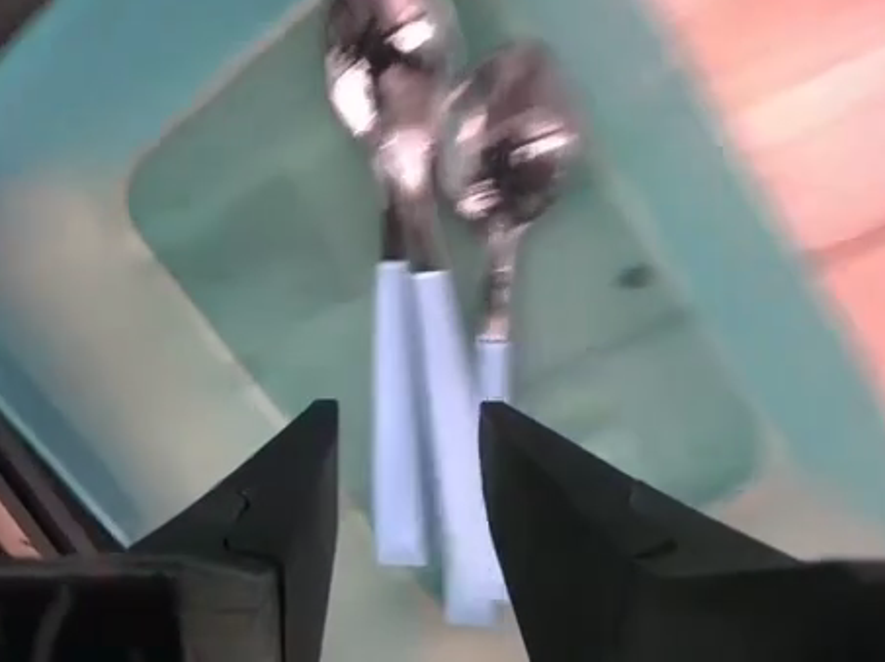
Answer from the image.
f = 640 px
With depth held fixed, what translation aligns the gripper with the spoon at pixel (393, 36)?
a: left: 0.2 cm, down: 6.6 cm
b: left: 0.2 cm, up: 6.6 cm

b

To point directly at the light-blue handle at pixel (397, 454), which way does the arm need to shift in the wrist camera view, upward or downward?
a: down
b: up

a

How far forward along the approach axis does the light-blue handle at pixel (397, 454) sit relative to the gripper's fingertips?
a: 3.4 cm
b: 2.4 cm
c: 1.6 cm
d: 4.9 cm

d

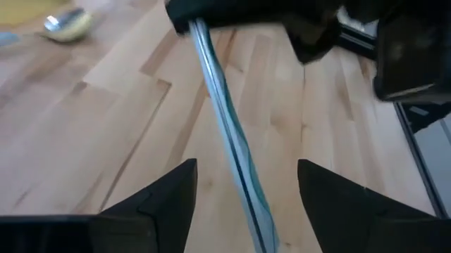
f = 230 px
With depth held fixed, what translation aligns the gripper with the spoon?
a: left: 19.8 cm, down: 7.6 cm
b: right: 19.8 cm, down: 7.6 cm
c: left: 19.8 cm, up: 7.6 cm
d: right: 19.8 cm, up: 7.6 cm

c

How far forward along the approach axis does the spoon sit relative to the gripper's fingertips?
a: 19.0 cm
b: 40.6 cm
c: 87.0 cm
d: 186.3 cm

a

